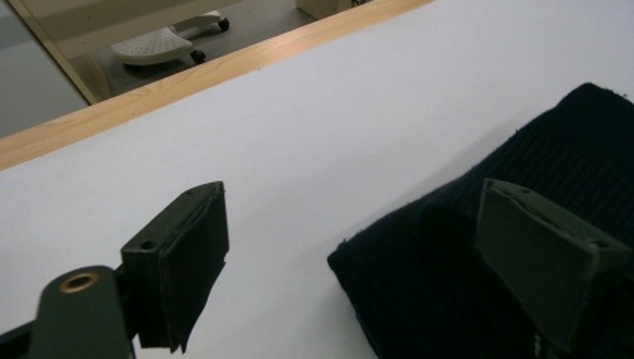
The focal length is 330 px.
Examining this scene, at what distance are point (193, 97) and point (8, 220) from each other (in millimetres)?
164

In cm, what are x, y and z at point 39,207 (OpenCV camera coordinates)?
(-19.9, 2.0, 23.0)

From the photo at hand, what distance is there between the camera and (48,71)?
41.44 inches

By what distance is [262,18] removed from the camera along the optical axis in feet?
6.183

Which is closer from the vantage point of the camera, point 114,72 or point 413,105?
point 413,105

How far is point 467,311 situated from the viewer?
135 millimetres

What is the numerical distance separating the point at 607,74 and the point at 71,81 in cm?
140.8

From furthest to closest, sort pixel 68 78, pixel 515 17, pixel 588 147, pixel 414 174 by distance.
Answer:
pixel 68 78 > pixel 515 17 > pixel 414 174 > pixel 588 147

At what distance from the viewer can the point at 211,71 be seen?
369 mm

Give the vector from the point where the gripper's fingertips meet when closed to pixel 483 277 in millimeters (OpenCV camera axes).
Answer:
(58, 32, 18)

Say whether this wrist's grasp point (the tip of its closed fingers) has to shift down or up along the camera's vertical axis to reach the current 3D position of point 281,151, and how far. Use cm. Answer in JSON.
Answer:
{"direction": "up", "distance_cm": 2.8}

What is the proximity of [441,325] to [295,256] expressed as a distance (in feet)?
0.268

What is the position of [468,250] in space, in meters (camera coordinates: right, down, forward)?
(0.060, 0.028, 0.128)

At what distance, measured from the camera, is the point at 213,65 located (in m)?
0.379

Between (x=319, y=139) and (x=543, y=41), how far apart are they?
23.5cm

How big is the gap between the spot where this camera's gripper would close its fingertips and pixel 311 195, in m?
0.097

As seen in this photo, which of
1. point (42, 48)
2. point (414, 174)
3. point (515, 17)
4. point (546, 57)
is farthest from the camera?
point (42, 48)

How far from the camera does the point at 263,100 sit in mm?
284

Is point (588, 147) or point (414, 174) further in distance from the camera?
point (414, 174)

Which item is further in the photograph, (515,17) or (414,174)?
(515,17)

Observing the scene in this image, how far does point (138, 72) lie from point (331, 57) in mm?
1635

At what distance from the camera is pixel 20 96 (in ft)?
3.464

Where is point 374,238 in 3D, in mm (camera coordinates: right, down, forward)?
(26, 27, 148)

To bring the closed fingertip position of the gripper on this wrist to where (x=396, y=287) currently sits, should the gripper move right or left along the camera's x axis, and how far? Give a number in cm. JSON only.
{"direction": "right", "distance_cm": 2.5}

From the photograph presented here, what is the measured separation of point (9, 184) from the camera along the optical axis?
9.82 inches

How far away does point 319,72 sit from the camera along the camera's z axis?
0.999 ft

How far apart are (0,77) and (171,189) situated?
1217 millimetres
